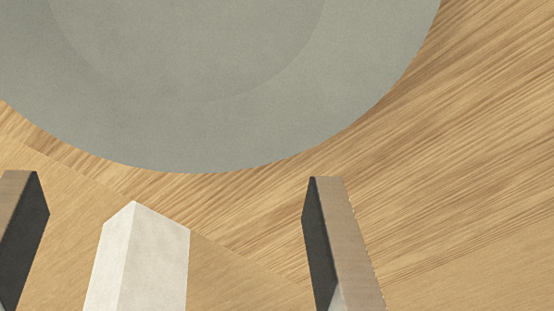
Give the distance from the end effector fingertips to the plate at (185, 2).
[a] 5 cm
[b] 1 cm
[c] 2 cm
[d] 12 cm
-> d
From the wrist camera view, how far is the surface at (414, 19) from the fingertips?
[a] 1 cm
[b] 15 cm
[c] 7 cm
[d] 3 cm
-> b
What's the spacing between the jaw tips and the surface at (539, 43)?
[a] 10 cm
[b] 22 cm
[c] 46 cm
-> b
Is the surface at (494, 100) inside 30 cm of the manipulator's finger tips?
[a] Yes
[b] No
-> a
